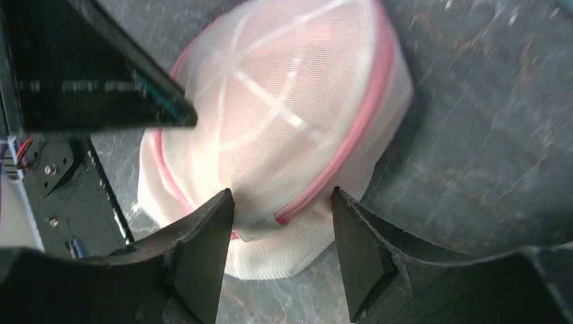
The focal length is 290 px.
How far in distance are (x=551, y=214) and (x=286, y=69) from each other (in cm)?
14.0

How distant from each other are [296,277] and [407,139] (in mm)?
109

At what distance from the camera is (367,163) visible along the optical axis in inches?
5.92

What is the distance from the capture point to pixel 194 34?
23.6cm

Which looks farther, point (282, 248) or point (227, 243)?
point (282, 248)

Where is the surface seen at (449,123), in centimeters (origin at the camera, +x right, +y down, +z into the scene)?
(8.7, -2.1, 15.4)

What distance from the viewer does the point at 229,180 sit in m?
0.149

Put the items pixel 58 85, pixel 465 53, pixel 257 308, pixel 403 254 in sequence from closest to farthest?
pixel 403 254, pixel 58 85, pixel 465 53, pixel 257 308

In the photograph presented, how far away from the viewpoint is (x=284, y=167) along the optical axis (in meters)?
0.136

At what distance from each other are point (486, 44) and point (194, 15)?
0.208m

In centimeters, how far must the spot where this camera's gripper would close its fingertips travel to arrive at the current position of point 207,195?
4.1

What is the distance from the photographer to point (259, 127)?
140 millimetres

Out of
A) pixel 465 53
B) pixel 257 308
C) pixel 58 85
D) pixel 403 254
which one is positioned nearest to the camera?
pixel 403 254

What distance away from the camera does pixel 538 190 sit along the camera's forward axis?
13.7 cm

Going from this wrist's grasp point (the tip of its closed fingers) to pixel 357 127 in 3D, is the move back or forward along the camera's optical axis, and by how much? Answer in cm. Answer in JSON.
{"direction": "back", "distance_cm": 2.4}

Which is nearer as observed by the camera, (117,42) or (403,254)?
(403,254)

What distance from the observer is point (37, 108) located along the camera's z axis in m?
0.128

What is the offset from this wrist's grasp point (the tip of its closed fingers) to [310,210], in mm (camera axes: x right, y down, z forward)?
(14, 7, -4)

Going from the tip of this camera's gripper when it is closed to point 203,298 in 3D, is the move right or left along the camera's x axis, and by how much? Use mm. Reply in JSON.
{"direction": "left", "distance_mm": 25}

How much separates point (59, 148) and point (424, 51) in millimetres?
340

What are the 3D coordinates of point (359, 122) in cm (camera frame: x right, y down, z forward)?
(3.2, -1.7, 12.5)

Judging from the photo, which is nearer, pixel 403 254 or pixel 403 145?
pixel 403 254

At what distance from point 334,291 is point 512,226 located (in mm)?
100

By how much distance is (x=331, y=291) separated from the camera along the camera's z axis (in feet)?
0.581

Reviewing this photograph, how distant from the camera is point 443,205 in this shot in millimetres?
153

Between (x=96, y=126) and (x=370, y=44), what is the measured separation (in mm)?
137

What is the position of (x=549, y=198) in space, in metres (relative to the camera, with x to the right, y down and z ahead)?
(0.123, 0.017, 0.135)
